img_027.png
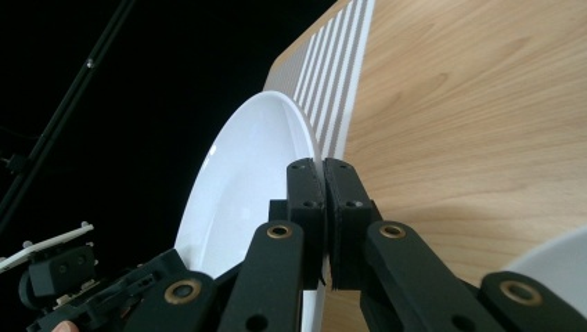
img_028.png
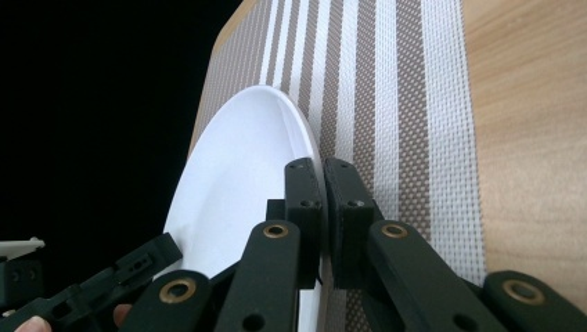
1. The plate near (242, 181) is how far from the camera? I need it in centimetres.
20.0cm
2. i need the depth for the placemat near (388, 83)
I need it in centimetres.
12.2cm
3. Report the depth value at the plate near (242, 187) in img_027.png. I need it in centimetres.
21.5cm
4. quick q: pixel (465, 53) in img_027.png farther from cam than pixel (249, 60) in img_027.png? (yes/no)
No
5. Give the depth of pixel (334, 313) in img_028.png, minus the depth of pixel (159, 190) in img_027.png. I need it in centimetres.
-100.2cm
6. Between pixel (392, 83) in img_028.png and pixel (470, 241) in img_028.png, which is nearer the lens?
Pixel (470, 241) in img_028.png
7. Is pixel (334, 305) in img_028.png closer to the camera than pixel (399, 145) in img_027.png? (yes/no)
Yes
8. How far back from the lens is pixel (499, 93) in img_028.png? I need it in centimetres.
8.5cm
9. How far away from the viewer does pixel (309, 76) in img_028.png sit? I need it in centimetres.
17.4cm
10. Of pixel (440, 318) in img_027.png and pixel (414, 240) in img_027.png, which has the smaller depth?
Pixel (440, 318) in img_027.png
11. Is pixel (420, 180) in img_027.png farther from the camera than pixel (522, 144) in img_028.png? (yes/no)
Yes
